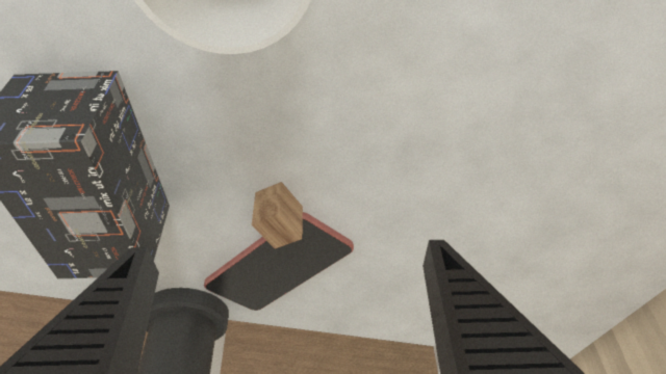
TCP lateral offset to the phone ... 3.5 cm to the left
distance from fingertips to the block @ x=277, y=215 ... 24.6 cm
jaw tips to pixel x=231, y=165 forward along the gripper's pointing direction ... 20.2 cm
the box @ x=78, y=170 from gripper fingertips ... 21.1 cm
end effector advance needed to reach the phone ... 18.8 cm
